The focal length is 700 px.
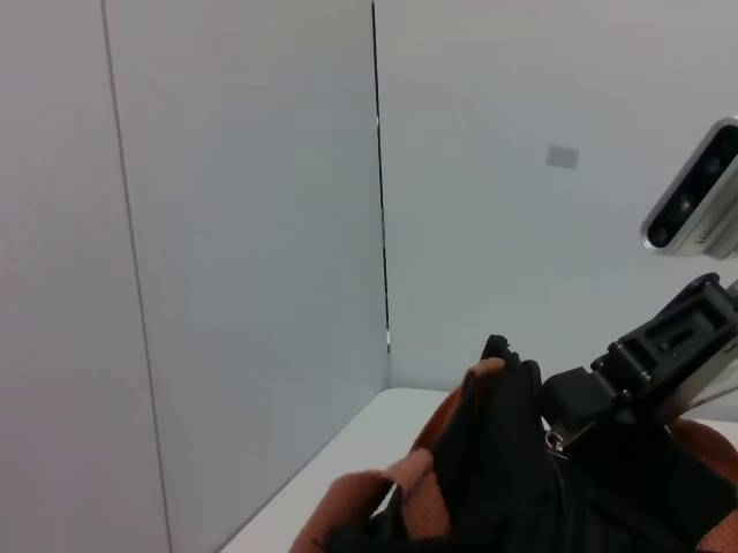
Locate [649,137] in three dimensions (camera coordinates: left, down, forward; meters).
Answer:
(-0.281, -0.139, 0.691)

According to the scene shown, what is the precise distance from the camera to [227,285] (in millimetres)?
538

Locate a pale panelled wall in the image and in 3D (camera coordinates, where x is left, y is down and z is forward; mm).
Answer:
(232, 230), at (99, -38, 541)

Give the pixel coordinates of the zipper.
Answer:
(556, 438)

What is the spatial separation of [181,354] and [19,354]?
13.2 cm

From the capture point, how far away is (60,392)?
396 mm

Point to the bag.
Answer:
(496, 485)

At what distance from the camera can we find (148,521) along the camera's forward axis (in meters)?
0.466

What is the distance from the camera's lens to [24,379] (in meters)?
0.375

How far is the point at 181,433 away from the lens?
494mm

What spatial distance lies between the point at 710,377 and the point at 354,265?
0.496m

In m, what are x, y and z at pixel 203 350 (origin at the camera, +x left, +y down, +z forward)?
(0.115, 0.052, 0.513)

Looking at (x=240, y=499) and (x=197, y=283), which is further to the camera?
(x=240, y=499)

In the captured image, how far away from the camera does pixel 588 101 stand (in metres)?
0.703

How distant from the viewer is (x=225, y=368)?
53.8cm

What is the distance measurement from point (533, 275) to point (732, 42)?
28.8 centimetres

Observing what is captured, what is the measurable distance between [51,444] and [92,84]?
0.206 meters

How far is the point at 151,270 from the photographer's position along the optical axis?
0.460m

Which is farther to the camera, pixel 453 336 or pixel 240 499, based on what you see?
pixel 453 336

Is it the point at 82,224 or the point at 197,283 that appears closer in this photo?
the point at 82,224
